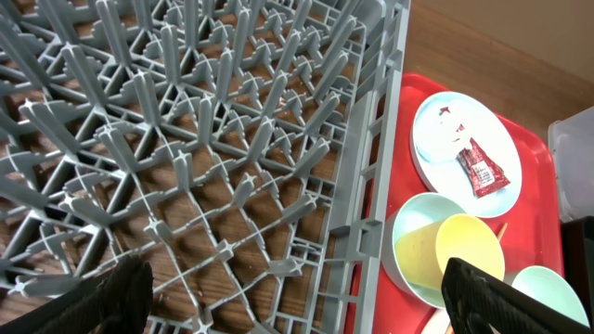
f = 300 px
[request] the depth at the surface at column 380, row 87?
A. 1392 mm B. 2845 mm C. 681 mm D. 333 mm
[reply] D
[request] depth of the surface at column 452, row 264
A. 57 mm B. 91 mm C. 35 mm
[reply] B
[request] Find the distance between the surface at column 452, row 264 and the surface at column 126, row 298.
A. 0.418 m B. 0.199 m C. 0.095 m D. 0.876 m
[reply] C
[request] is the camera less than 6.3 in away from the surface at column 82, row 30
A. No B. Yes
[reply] A
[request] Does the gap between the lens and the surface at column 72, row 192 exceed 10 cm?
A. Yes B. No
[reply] A
